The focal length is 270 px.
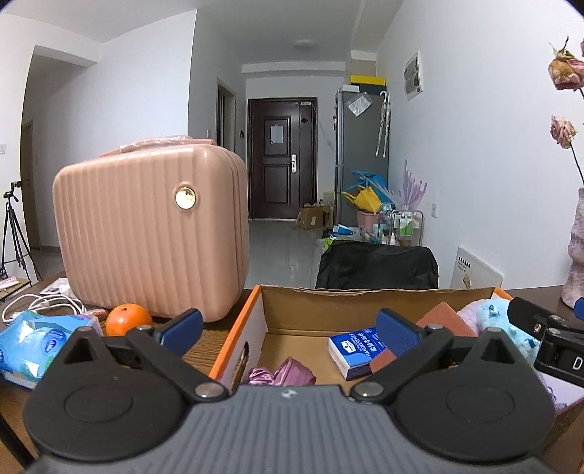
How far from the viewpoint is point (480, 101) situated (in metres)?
0.921

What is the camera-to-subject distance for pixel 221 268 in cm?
32.0

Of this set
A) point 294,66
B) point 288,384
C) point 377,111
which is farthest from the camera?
point 294,66

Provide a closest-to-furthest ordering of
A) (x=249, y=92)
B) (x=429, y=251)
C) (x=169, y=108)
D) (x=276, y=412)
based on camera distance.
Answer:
(x=276, y=412), (x=429, y=251), (x=169, y=108), (x=249, y=92)

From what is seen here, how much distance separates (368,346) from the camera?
0.886 ft

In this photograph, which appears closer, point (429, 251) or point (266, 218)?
point (429, 251)

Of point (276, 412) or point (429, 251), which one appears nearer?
point (276, 412)

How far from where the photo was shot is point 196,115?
245.5 cm

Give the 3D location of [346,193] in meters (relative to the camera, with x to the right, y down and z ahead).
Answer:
(0.547, -0.494, 2.603)

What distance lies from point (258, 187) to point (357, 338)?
176.37 inches

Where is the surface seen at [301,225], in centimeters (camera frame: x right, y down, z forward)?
(16.3, -27.5, 414.5)

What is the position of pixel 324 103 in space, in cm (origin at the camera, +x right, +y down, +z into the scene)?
(55.6, -231.3, 406.2)

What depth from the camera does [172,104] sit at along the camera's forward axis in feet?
7.271

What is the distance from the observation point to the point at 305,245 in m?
3.359

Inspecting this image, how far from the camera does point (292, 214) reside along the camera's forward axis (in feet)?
15.454

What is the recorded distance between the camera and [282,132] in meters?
4.319

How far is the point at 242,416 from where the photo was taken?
5.0 cm

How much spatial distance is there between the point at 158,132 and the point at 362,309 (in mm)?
2682

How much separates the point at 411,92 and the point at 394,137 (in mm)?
666

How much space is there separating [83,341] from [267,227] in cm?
418.6

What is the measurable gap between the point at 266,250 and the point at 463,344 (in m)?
3.131

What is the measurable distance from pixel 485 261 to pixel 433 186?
0.749 m

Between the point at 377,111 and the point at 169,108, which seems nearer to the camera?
the point at 169,108
